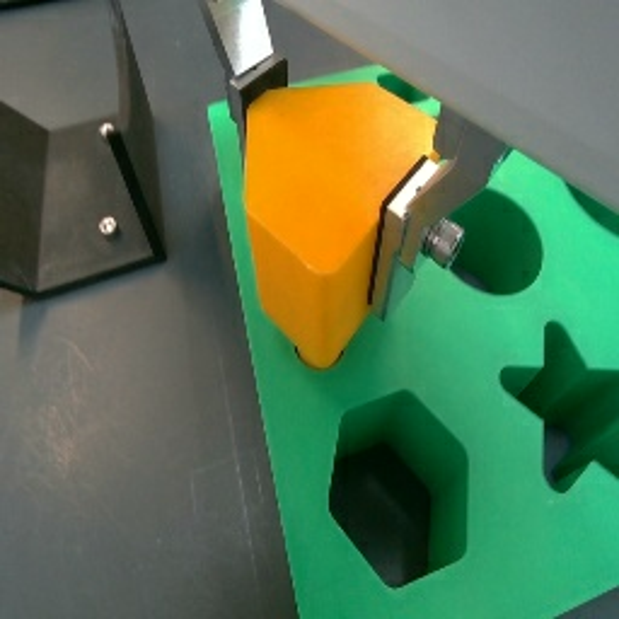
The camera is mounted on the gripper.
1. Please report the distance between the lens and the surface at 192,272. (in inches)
9.1 inches.
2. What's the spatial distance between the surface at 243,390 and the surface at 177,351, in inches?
1.6 inches.
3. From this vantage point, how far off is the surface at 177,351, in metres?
0.208 metres.
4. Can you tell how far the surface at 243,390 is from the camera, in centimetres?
19.9 centimetres.
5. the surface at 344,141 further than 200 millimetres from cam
Nope.
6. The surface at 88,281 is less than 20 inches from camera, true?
Yep.
